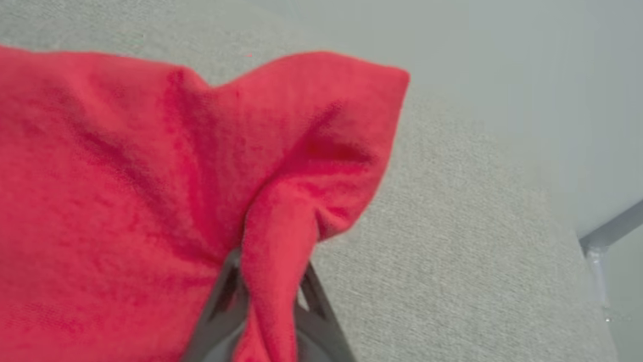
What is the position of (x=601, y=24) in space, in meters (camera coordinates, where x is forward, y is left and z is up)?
(0.635, -0.368, 0.206)

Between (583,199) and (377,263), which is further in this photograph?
(583,199)

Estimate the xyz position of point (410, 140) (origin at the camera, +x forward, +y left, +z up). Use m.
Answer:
(0.319, -0.063, 0.028)

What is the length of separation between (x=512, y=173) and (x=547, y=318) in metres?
0.137

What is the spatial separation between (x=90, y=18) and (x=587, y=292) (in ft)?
1.182

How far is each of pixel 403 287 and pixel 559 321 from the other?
11.0 cm

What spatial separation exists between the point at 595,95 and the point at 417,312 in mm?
635

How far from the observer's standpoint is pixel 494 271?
267 mm

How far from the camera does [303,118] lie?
10.2cm

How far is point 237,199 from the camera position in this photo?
10.1 cm

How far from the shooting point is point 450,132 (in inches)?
14.10

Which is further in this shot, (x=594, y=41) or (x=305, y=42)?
(x=594, y=41)

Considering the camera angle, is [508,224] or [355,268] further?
[508,224]

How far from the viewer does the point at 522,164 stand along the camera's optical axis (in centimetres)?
38.7

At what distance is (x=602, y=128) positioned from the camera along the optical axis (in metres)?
0.741

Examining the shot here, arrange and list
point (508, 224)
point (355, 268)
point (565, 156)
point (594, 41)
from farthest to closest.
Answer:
point (565, 156) > point (594, 41) > point (508, 224) > point (355, 268)

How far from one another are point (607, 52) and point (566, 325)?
21.13 inches

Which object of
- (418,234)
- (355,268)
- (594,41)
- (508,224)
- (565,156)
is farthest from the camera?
(565,156)

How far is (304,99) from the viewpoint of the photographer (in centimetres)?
10.2

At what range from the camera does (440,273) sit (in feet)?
0.798

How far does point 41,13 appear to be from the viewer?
226mm

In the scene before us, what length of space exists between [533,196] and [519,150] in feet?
0.206

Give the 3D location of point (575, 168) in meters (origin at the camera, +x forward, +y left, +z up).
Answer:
(0.798, -0.432, 0.018)
